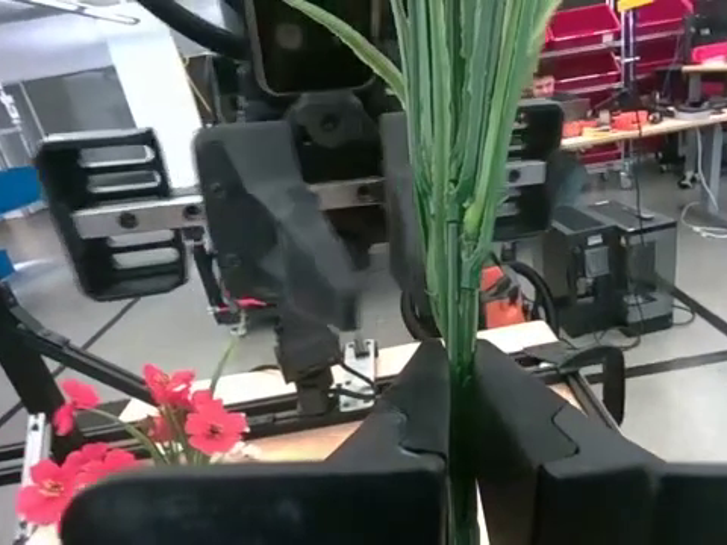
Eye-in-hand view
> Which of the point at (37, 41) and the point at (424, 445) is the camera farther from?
The point at (37, 41).
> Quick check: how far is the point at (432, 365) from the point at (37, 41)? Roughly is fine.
553 cm.
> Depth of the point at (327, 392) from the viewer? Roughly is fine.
73 cm.
